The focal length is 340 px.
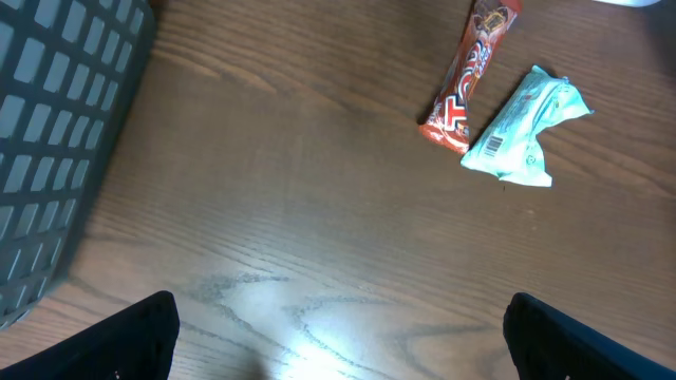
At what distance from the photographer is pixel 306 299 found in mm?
360

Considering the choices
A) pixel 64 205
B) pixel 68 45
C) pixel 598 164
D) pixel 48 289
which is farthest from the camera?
pixel 598 164

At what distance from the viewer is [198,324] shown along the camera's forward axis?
0.357 m

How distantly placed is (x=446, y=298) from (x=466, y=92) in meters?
0.214

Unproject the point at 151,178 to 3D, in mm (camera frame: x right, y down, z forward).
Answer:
(-197, -12, 354)

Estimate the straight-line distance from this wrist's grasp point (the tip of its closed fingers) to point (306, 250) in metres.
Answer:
0.268

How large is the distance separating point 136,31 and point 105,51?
50mm

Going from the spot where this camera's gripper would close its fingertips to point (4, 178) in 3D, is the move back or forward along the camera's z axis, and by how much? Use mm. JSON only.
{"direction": "forward", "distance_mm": 124}

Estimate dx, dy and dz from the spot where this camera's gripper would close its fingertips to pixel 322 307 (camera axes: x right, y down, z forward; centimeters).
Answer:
(-1.9, 8.9, 26.5)

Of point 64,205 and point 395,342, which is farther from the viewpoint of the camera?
point 395,342

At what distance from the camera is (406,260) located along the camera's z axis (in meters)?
0.363

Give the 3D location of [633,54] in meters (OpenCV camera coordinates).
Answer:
(0.318, -0.149, 0.370)

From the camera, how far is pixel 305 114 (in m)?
0.359

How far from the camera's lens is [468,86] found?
341 millimetres

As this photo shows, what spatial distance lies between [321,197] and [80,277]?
10.38 inches

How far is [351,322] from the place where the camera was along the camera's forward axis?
362mm

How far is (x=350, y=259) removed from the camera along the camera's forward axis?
0.361 metres

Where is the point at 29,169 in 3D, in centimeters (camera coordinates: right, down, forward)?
(-21.7, -1.5, 23.6)

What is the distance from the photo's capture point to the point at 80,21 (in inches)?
9.23

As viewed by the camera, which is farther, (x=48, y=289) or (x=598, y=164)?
(x=598, y=164)

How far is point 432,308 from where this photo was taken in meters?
0.364

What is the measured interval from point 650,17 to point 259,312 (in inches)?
20.78

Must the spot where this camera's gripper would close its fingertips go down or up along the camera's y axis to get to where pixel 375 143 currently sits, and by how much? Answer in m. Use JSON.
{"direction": "up", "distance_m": 0.084}

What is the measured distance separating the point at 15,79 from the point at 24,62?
11 mm

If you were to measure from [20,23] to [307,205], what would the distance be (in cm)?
24.7

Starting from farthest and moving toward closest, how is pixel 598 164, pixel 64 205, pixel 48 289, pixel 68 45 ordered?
pixel 598 164, pixel 48 289, pixel 64 205, pixel 68 45

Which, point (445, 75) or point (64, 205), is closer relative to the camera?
point (64, 205)
